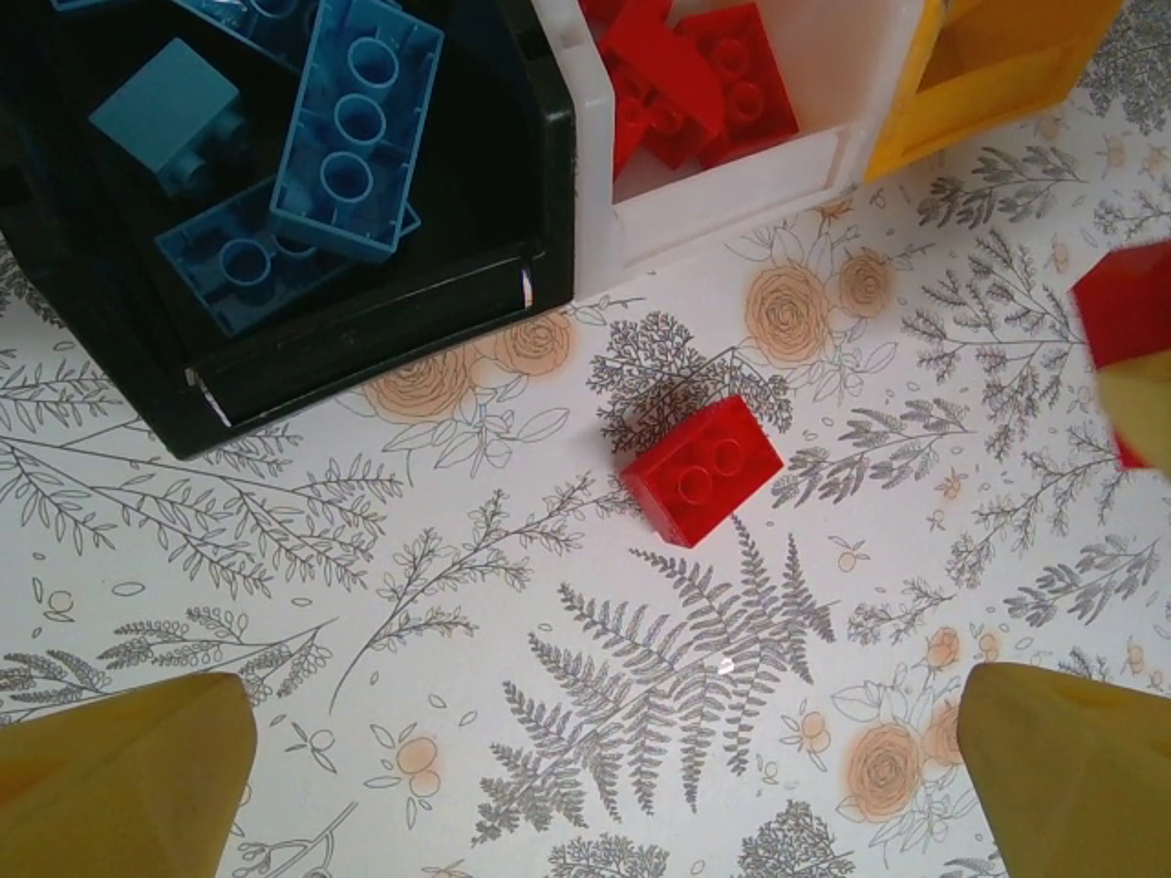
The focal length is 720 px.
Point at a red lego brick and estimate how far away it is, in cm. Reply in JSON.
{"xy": [714, 461], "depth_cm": 24.8}
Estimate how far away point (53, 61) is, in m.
0.19
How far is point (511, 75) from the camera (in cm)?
17.4
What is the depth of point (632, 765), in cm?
25.8
